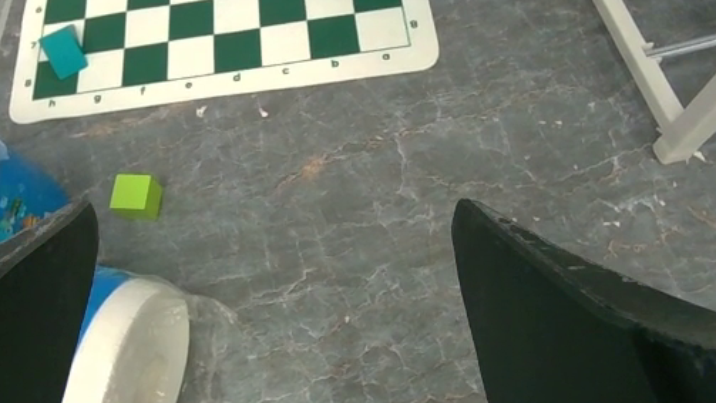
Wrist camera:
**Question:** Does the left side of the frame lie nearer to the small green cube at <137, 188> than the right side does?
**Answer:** Yes

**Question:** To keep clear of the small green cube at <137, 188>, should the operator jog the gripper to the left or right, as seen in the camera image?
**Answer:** Right

